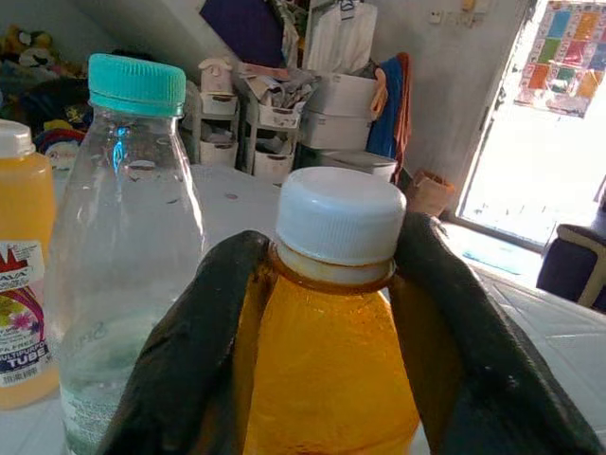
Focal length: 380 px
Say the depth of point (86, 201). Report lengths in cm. approx. 13.1 cm
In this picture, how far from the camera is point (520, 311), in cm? approx. 46.1 cm
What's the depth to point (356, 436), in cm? approx. 10.2 cm
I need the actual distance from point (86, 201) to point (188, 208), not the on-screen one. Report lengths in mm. approx. 36 mm
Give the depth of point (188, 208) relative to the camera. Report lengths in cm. approx. 15.2 cm
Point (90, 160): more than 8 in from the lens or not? no
